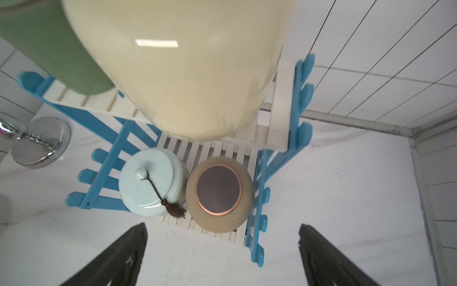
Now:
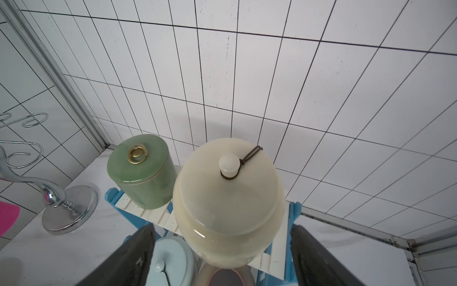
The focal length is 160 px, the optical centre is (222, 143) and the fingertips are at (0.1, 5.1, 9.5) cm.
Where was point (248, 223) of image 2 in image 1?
out of view
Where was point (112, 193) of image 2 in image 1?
[34, 81]
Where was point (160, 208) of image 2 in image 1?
[108, 92]
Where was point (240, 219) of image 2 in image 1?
out of view
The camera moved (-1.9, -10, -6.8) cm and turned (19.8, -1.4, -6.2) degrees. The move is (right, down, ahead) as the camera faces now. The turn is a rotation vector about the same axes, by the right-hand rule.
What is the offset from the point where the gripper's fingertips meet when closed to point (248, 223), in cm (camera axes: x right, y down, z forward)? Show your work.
In image 1: out of view, so can't triangulate
Estimated depth ≈ 13.7 cm
Right of the camera ≈ 2.2 cm
Down from the camera ≈ 6.4 cm
From the fingertips = (right, down, depth) - fingertips = (2.2, 6.4, 13.7) - (0.1, 5.1, 9.5) = (2.1, 1.3, 4.2) cm
Between the fingers? no
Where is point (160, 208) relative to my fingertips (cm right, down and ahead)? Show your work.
In image 1: (108, 92)
Lens distortion: small, but non-square pixels can throw off triangulation
Estimated depth ≈ 26.2 cm
Right of the camera ≈ -10.1 cm
Down from the camera ≈ 9.9 cm
From the fingertips = (right, down, depth) - fingertips = (-10.1, 9.9, 26.2) - (0.1, 5.1, 9.5) = (-10.2, 4.8, 16.7) cm
Between the fingers? no
